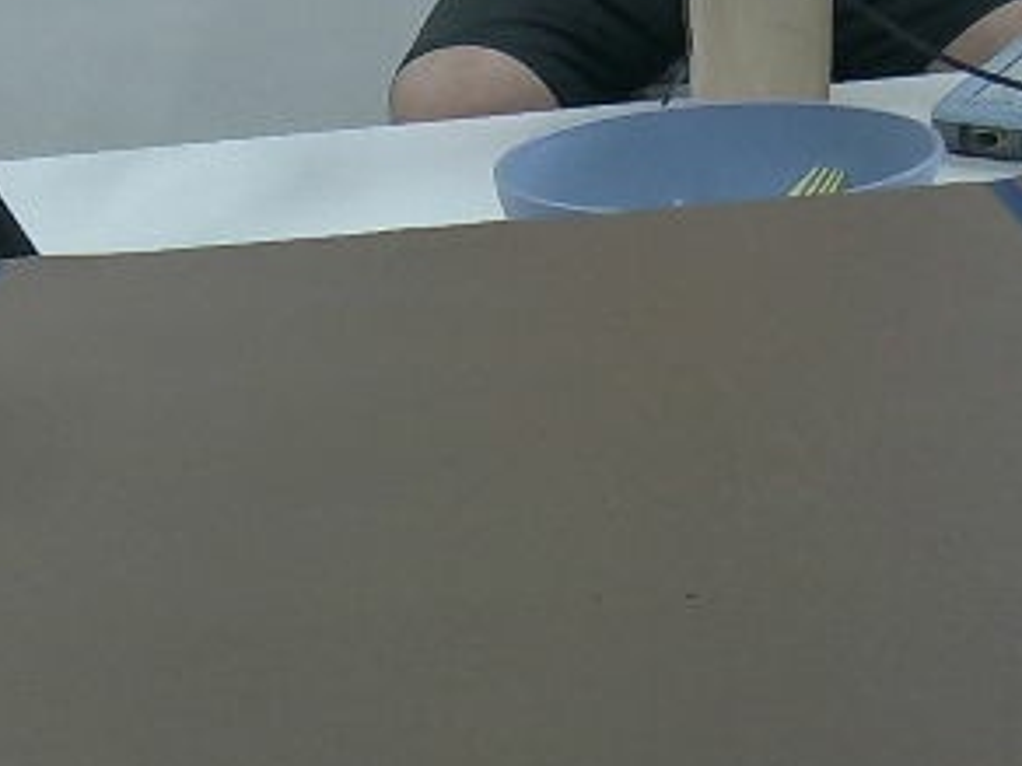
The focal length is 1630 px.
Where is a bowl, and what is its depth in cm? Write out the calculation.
Location: (684, 152)
Opposite edges: (494, 172), (933, 132)
Span in pixels = √((933 - 494)² + (172 - 132)²) = 441 px
Physical span ≈ 19.8 cm
Distance from the camera = focal length · physical span / span in pixels = 1630 · 19.8 / 441 = 73.2 cm
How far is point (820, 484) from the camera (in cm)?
41.5
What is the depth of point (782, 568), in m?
0.378
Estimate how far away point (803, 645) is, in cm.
34.6
